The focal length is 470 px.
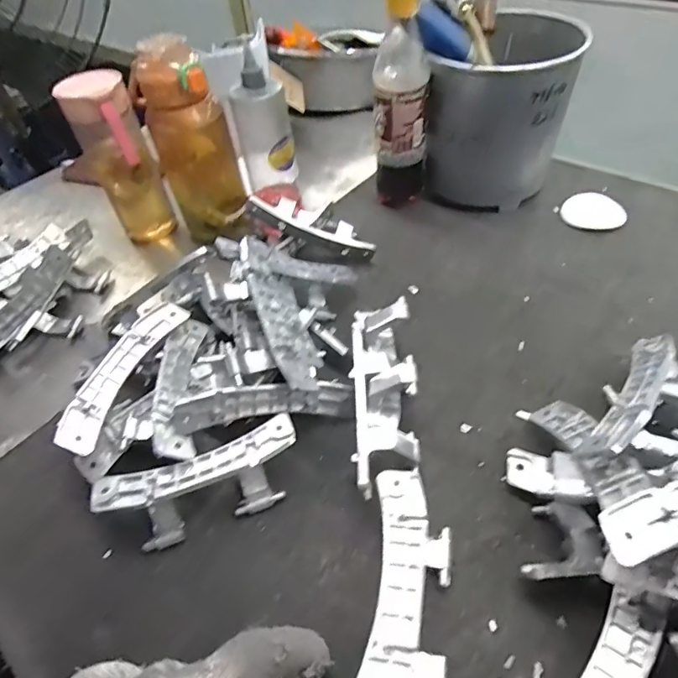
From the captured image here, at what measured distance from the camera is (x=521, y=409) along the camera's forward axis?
417mm

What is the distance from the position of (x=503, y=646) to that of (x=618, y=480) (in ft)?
0.43

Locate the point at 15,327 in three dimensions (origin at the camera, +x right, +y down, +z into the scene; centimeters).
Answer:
(-33.8, -1.2, 49.5)

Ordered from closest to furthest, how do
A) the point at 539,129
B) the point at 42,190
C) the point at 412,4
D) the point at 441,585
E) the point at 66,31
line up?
the point at 441,585
the point at 412,4
the point at 539,129
the point at 42,190
the point at 66,31

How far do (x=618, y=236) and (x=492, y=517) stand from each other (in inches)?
15.02

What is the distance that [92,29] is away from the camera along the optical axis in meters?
1.10

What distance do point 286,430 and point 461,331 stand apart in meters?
0.21

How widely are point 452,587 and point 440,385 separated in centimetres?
17.0

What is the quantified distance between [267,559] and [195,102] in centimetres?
45.5

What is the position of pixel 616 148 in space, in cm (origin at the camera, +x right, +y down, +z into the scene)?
(42.9, -29.4, 73.4)

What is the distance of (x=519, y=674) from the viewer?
29.4cm

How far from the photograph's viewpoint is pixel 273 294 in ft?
1.34

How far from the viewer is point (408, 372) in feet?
1.28

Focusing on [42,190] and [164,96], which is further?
[42,190]

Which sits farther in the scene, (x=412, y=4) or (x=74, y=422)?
(x=412, y=4)

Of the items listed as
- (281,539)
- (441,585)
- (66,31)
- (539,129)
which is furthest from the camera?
(66,31)

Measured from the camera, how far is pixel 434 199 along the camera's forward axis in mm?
634

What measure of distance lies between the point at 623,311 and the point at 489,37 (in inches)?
14.64

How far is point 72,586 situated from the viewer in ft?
1.15

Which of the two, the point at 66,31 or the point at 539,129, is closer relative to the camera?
the point at 539,129

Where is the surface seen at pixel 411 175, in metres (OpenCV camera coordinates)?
(0.096, -0.215, 0.626)

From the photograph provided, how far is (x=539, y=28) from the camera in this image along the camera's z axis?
55.7cm

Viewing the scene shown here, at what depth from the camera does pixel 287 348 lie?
1.251ft
